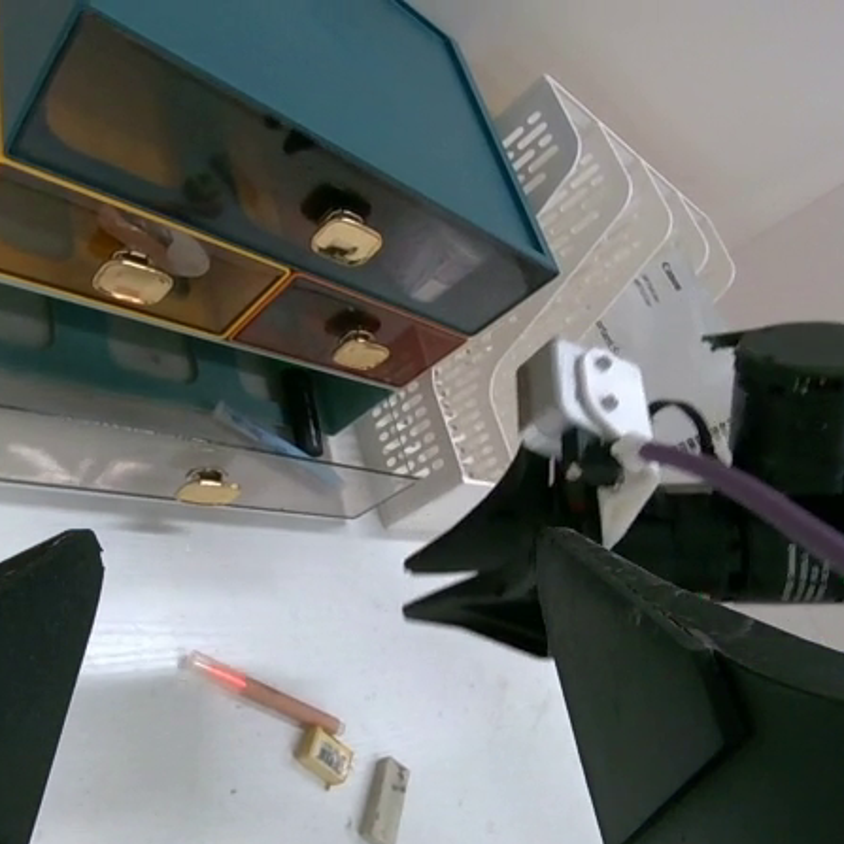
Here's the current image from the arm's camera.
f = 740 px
### lateral delta fingertips to the gold handle located at 346,240
Tell me briefly.
Should be 0.9 cm right.

### The gripper must shift which way to line up with the pulled-out bottom drawer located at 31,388, left or right? Tell me briefly.
I'm going with left.

